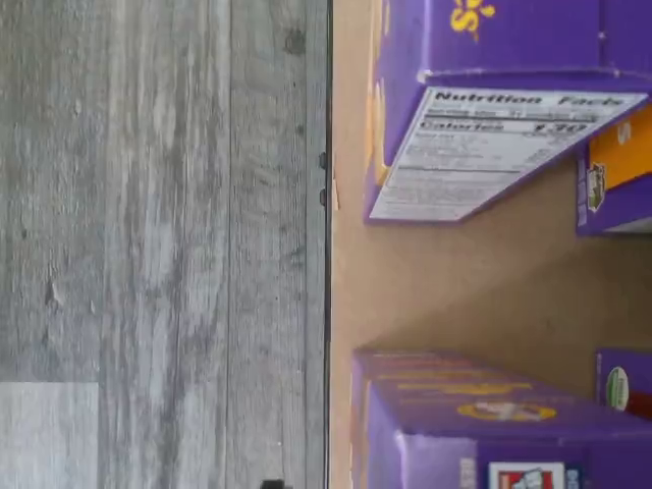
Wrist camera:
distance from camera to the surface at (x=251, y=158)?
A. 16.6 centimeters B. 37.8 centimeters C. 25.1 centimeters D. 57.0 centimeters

B. 37.8 centimeters

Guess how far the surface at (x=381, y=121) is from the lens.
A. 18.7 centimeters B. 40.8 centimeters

A. 18.7 centimeters

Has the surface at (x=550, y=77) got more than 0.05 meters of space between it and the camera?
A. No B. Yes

B. Yes

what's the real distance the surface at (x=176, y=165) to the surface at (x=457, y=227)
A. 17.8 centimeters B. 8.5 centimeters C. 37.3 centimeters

A. 17.8 centimeters

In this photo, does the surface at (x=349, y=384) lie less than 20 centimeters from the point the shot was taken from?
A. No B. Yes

A. No

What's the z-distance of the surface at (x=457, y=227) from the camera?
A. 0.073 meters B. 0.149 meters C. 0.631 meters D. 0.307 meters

D. 0.307 meters

